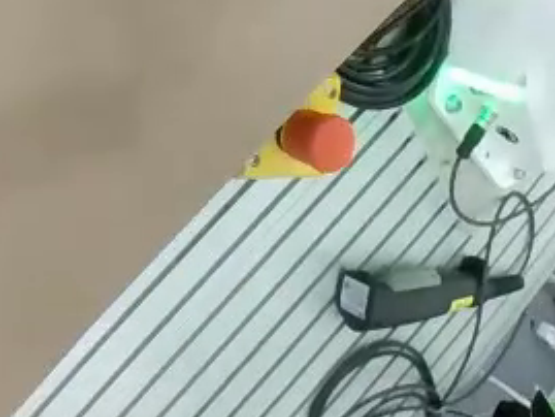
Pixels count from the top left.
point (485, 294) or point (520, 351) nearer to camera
Closer: point (485, 294)

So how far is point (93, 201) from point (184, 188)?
That's roughly 4.9 cm.

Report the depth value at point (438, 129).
The camera is 64.6 cm from point (438, 129).

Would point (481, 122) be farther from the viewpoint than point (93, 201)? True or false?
true

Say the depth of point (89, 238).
Maybe 34.6 cm.

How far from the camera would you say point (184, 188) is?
Around 37.0 cm.

